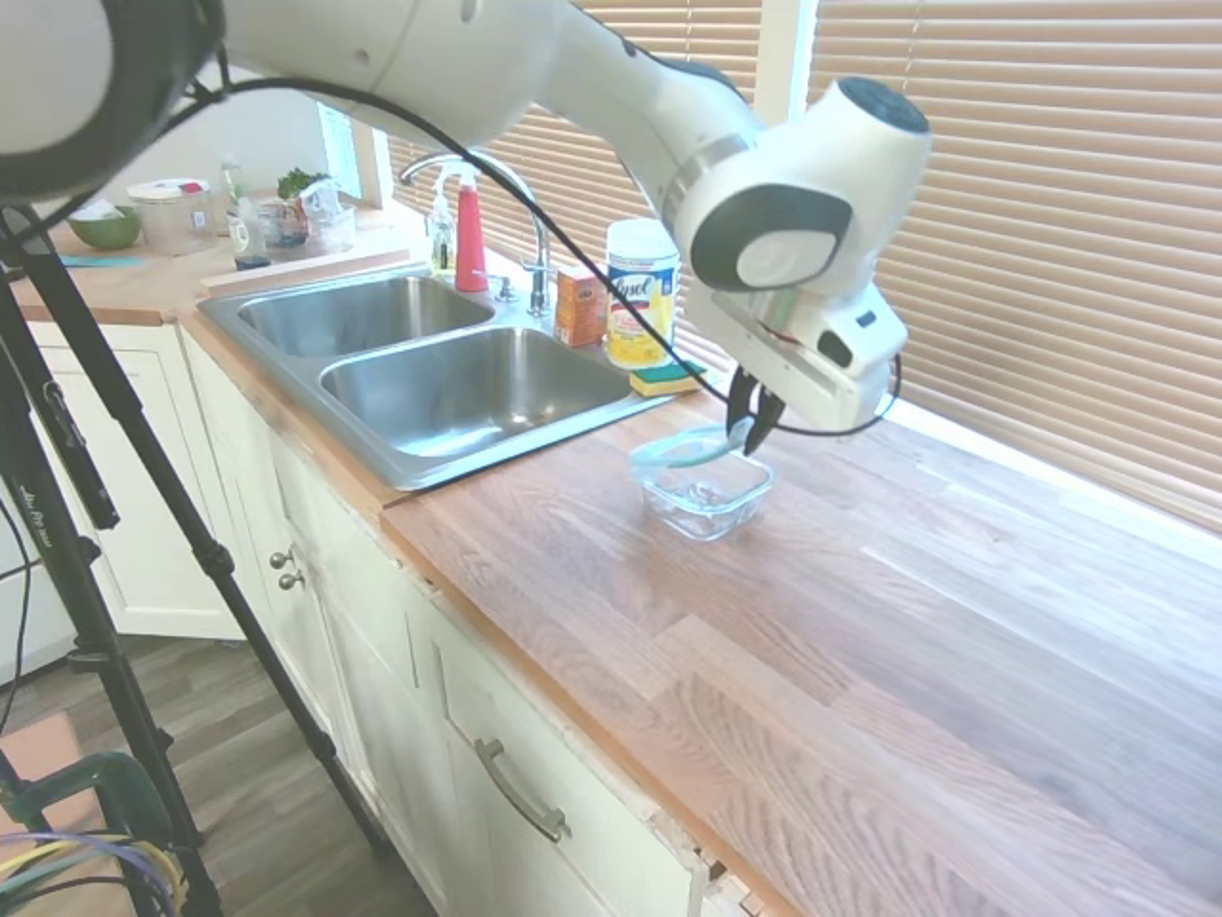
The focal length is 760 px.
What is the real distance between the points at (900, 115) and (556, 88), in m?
0.211
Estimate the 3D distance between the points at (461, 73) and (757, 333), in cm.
37.5
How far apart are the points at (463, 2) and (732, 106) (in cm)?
24.9
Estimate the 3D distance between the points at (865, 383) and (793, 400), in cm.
8.1
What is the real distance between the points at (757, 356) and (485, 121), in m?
0.363
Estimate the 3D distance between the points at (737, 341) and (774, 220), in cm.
21.0
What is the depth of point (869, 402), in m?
0.579
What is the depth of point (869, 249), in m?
0.522
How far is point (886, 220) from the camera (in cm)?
50.5
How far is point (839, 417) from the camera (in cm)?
61.4
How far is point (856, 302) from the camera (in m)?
0.562
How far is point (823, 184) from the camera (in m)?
0.472
